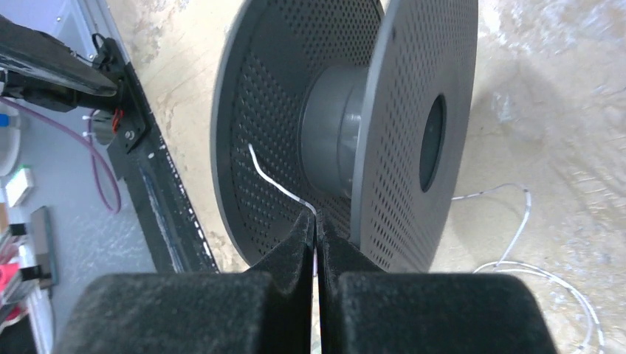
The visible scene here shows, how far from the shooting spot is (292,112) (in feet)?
0.516

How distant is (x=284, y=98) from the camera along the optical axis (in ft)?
0.499

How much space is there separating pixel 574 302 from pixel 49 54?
1.974 ft

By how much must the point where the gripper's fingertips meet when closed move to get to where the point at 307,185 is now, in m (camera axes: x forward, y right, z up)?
(0.023, -0.005, 0.013)

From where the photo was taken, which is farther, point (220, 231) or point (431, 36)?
point (220, 231)

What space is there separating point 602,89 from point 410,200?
179 millimetres

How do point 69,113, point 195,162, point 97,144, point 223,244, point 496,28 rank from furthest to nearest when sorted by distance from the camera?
point 69,113
point 97,144
point 195,162
point 223,244
point 496,28

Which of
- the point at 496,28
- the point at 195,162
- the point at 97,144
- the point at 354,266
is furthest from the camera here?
the point at 97,144

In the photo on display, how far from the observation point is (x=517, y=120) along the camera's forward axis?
24.2 cm

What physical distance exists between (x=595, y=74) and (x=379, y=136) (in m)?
0.211

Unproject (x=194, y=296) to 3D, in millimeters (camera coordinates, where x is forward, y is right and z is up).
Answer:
(33, -13, -12)

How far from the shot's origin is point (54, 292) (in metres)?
0.641

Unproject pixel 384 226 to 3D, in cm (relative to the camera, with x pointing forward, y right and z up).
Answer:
(12.9, 2.6, -1.8)

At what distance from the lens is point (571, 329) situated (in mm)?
225

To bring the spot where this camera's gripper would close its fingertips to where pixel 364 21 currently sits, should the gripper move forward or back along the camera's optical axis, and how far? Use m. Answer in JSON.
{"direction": "forward", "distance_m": 0.027}

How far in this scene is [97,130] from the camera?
0.545 meters

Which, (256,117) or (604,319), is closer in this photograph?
(256,117)

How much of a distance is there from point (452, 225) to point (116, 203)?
20.12 inches

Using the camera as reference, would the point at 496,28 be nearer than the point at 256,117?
No

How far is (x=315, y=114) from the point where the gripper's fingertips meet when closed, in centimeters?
5.0

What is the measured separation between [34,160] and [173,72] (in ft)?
1.614

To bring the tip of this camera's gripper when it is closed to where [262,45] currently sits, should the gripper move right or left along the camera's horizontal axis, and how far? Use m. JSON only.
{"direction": "left", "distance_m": 0.023}

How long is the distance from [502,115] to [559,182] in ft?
0.208

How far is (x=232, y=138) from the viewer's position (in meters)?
0.138

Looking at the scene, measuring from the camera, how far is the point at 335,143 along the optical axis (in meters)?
0.157

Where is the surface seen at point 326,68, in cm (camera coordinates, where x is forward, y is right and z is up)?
(16.6, 0.4, 5.9)

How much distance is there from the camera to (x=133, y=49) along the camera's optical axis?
512 mm
